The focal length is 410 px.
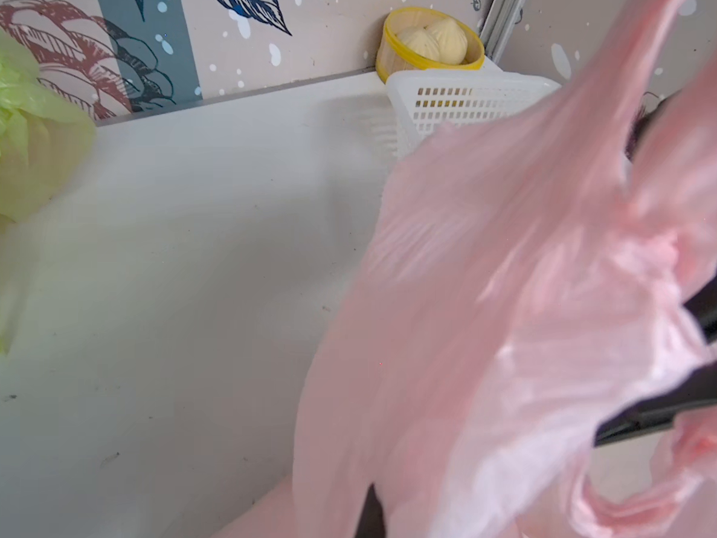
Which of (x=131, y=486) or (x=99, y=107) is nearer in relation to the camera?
(x=131, y=486)

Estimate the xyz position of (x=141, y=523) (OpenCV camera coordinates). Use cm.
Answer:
(-14.6, 16.1, 28.6)

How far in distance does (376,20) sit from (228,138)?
13.11 inches

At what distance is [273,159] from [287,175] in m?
0.030

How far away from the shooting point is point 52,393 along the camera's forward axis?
1.056 feet

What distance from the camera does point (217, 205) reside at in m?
0.448

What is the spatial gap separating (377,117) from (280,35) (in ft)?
0.565

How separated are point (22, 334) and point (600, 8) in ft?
2.803

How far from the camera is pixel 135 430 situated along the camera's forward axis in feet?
1.040

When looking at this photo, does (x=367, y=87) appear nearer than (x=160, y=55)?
No

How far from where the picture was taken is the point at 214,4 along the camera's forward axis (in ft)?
1.680

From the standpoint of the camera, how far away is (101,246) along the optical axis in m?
0.396

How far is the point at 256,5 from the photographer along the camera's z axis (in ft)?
1.780

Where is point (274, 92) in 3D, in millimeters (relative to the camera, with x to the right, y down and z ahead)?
(-114, -230, 576)

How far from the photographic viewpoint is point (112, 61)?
0.490 metres

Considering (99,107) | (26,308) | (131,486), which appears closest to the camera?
(131,486)

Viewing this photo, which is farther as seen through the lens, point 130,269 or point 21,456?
point 130,269

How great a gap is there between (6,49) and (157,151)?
20.0 cm

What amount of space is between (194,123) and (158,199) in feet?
0.398

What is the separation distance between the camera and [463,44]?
645 mm

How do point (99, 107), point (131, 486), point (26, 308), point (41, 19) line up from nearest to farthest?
point (131, 486) → point (26, 308) → point (41, 19) → point (99, 107)

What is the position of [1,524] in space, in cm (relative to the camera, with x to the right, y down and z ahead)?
(-22.6, 15.2, 27.5)

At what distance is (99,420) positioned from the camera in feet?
1.038
